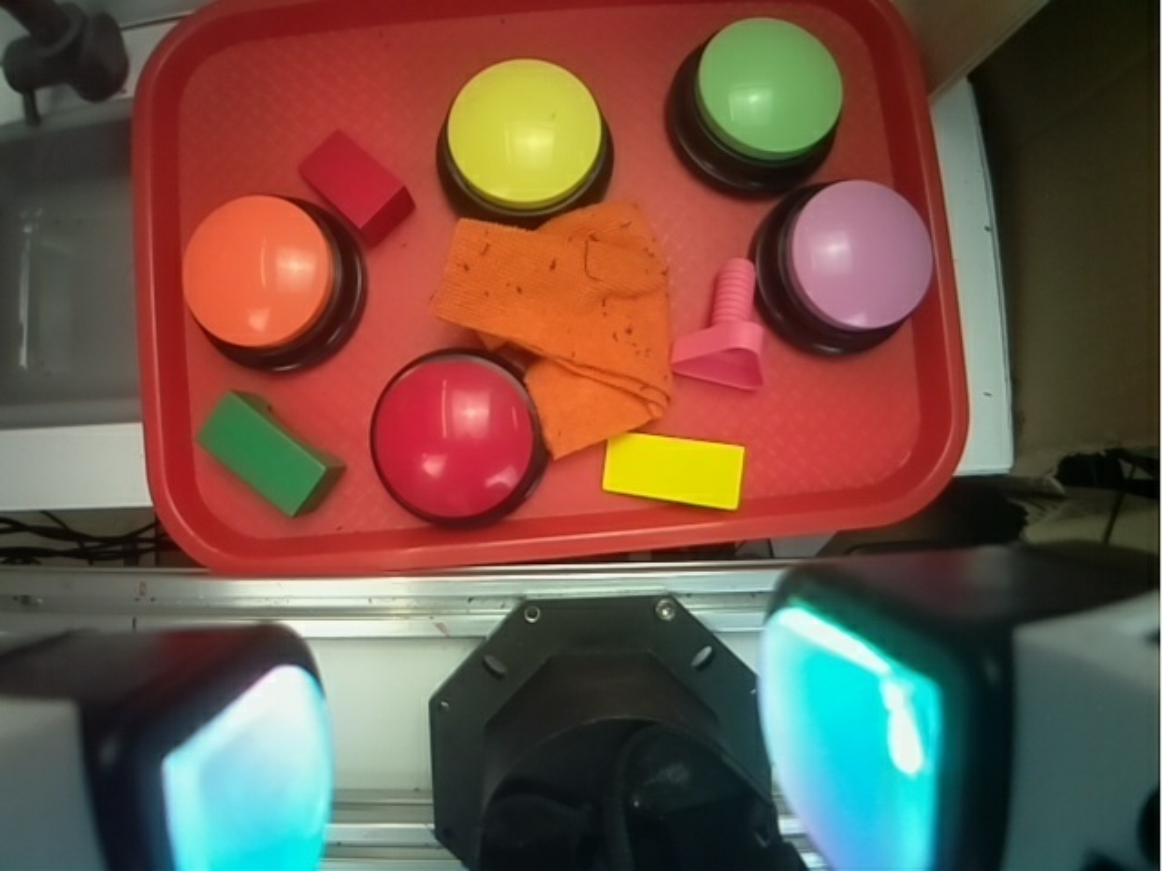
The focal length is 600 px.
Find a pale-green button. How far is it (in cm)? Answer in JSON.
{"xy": [767, 95], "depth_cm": 27.3}
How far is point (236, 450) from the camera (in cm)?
26.5
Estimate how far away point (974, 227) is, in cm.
32.8
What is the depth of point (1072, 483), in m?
0.298
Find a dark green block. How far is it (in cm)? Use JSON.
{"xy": [269, 452], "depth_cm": 26.4}
